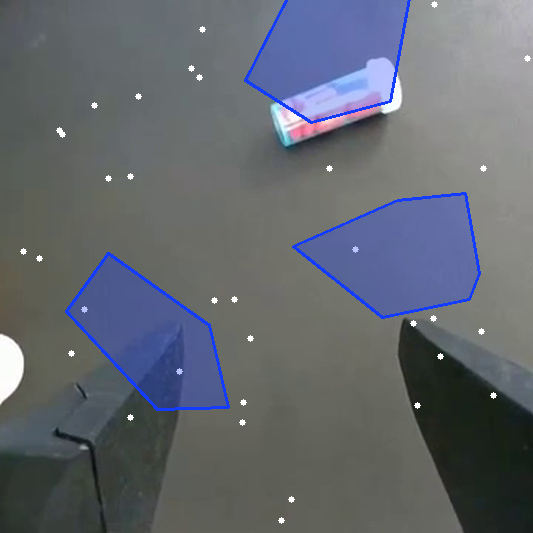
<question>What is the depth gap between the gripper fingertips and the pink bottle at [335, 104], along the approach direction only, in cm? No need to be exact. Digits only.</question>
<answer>16</answer>
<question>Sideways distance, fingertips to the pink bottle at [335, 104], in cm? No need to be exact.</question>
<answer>right: 3</answer>
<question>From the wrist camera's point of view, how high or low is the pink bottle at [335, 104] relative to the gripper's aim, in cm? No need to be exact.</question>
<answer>up: 5</answer>
